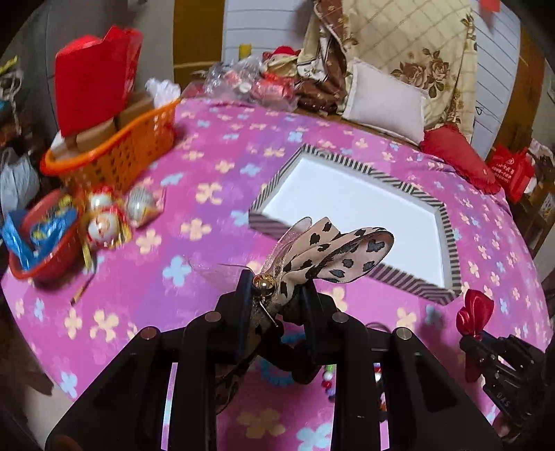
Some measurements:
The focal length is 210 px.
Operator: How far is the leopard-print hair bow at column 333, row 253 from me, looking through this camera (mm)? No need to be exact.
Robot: 104
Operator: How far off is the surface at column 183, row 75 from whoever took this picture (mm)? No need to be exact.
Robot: 982
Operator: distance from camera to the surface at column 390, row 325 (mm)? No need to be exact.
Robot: 218
